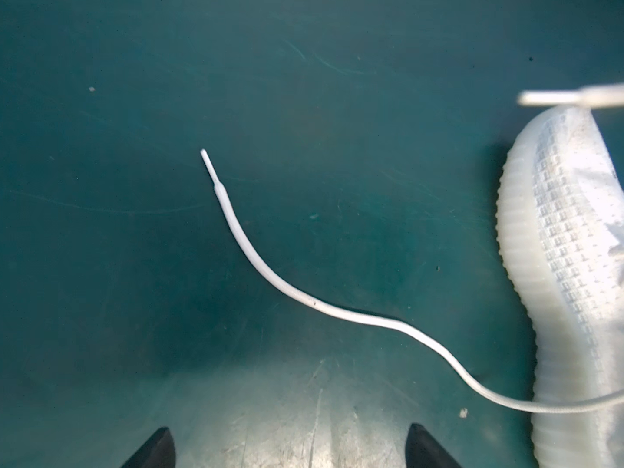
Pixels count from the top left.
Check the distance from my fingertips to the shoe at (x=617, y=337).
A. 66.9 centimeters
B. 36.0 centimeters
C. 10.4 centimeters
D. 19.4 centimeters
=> D. 19.4 centimeters
